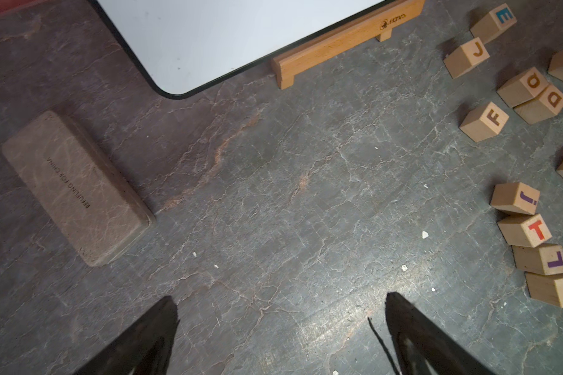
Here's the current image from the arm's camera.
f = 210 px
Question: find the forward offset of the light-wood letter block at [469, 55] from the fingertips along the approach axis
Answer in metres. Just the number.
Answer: 0.252

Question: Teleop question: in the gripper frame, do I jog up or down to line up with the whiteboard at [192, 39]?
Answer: up

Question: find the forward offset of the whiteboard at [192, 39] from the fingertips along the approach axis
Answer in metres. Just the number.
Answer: 0.160

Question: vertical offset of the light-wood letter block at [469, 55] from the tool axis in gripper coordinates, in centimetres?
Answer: up: 10.4

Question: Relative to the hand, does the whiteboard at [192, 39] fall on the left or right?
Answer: left

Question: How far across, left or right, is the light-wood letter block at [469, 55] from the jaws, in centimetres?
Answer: right: 24.3

